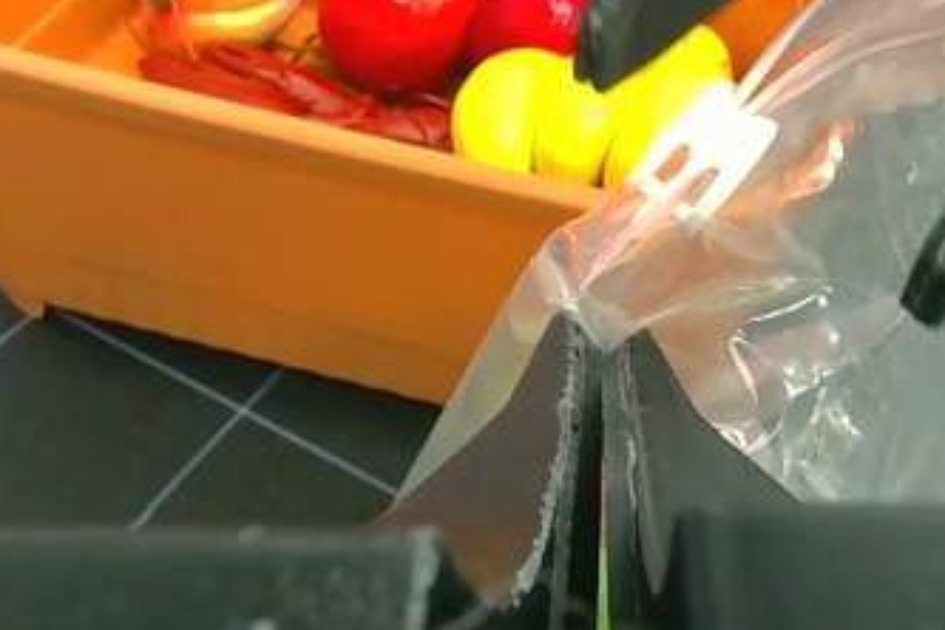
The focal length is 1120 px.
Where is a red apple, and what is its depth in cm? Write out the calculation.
Location: (393, 15)
Edges: (319, 12), (472, 12)
Size in the image = 472 - 319 = 153 px
Actual size ≈ 7.6 cm
Distance = focal length × actual size / size in the image = 1120 × 7.6 / 153 = 55.6 cm
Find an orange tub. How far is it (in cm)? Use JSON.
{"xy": [109, 194], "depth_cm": 39.4}
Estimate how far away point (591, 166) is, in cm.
41.6
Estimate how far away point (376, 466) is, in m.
0.454
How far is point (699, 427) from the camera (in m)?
0.107
